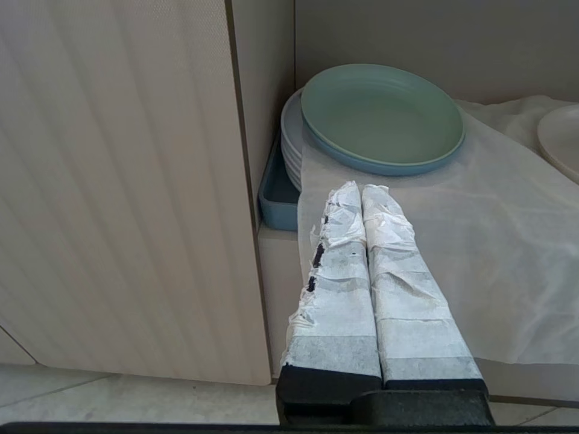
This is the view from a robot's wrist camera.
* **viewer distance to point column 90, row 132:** 31.3 cm
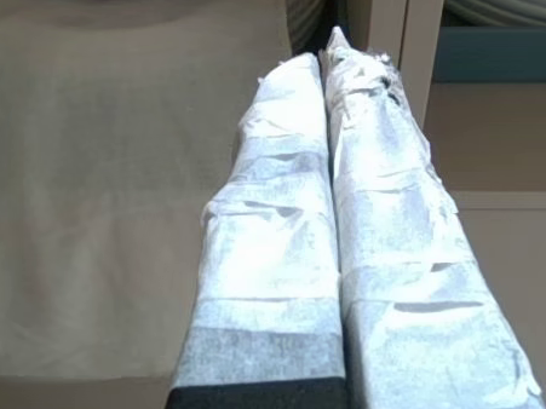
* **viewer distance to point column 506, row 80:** 47.6 cm
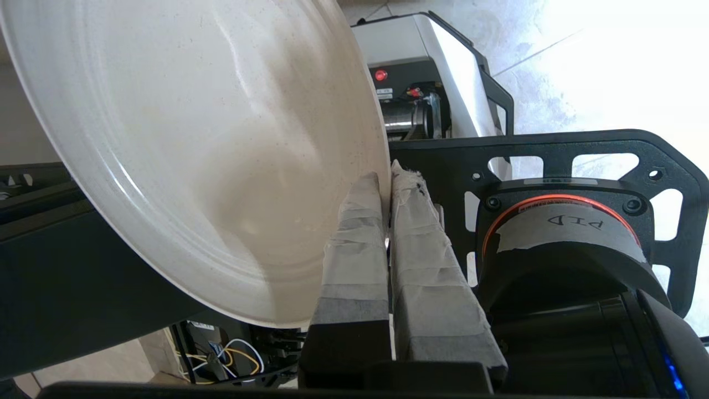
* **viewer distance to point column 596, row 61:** 86.7 cm
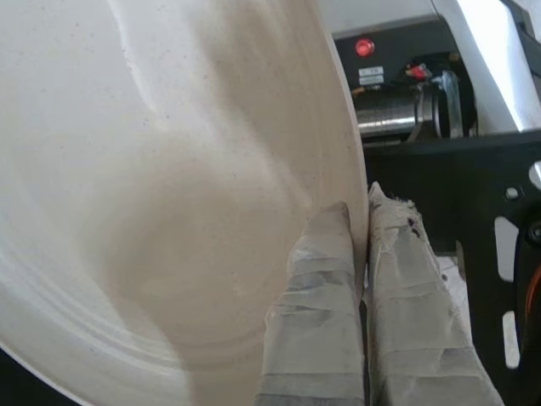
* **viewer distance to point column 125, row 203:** 20.8 cm
